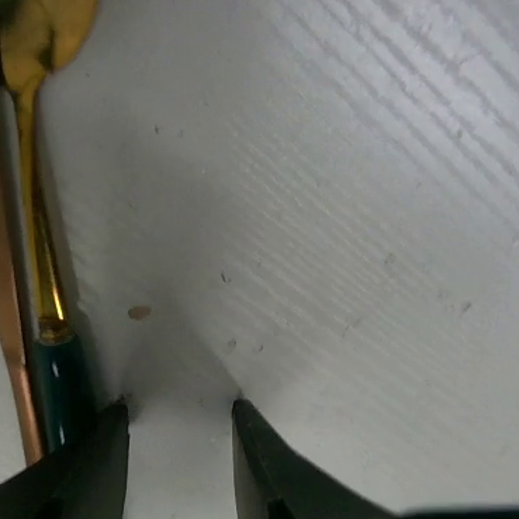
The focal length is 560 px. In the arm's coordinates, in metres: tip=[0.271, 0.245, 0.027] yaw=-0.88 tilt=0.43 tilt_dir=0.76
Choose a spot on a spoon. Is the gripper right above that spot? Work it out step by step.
Spoon: at (42, 34)
Going straight down, the gripper lands at: (180, 410)
Gap right in the picture ≈ -0.023 m
Gap up in the picture ≈ 0.089 m
Picture right, in the arm's axes = (cos(yaw), sin(yaw)) = (cos(-0.88), sin(-0.88)) = (0.637, -0.771)
Picture up, in the arm's axes = (-sin(yaw), cos(yaw)) = (0.771, 0.637)
Move = gap right * picture right + gap up * picture up = -0.023 * (0.637, -0.771) + 0.089 * (0.771, 0.637) = (0.054, 0.074) m
Goal = tip + move = (0.271, 0.245) + (0.054, 0.074) = (0.325, 0.319) m
Distance to move = sqrt(0.054^2 + 0.074^2) = 0.092 m
Lined up (within 0.02 m)? 0.092 >= 0.02, so no
